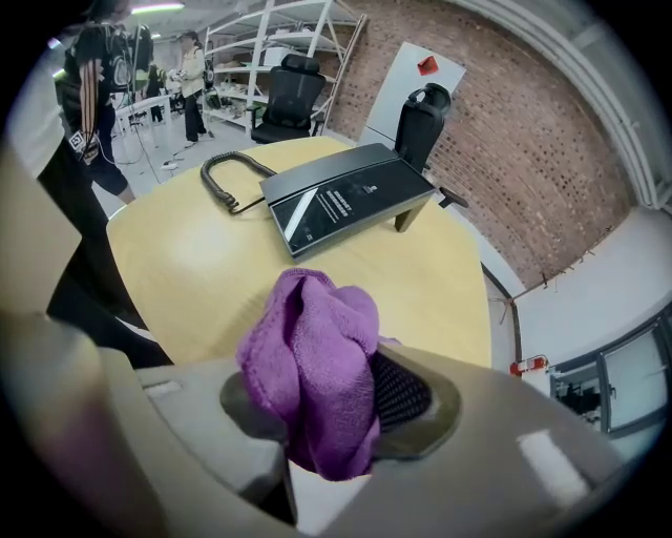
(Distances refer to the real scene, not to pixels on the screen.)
### how far away is pixel (413, 135) from pixel (271, 204)
Tell me briefly.
About 96.6 centimeters, straight-line.

### From where this photo was taken, how far away is pixel (413, 135)? Tell me briefly.
I'd estimate 67.5 centimeters.

### Which is nearer to us in this shot, pixel (271, 204) or pixel (455, 285)? Tell me briefly.
I'd say pixel (271, 204).

### What is the distance between the camera and pixel (459, 247)? Tell me briefly.
Pixel (459, 247) sits about 32.6 centimeters away.

